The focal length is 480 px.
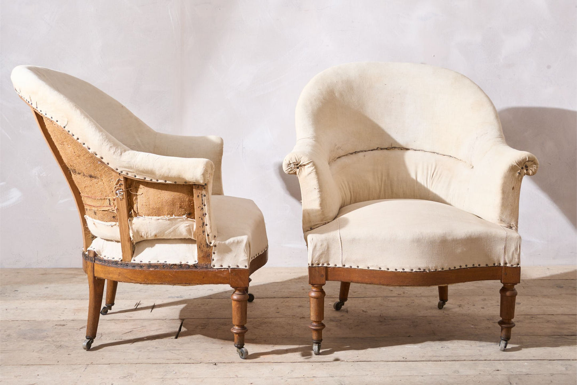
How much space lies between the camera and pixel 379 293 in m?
2.13

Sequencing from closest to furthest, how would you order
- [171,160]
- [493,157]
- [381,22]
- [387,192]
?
[171,160], [493,157], [387,192], [381,22]

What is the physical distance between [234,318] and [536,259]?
1784mm

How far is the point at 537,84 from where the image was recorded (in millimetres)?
2400

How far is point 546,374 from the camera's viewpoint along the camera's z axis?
145cm

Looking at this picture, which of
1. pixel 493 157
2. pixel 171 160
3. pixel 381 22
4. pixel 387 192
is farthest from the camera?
pixel 381 22

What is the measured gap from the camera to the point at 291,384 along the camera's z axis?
1.41 metres

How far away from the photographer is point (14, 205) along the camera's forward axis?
8.07 feet

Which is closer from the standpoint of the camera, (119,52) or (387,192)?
(387,192)

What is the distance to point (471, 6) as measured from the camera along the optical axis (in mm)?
2350

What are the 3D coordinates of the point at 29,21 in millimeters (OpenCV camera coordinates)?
(-1270, -835, 2330)

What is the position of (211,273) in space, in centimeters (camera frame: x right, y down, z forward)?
(-24, 25, 148)

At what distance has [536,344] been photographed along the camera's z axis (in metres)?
1.64

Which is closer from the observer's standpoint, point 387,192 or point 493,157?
point 493,157

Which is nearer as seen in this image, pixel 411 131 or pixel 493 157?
pixel 493 157

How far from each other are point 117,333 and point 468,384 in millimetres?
1205

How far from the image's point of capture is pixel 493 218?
1.62m

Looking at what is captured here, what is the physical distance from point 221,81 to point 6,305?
1.40 meters

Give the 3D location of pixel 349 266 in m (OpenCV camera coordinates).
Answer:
(0.20, 0.23, 1.52)

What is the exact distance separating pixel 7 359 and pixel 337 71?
5.28 feet

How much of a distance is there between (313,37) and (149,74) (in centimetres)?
85

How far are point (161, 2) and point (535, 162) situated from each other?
1.85m

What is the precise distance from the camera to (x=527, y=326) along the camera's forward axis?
179 cm
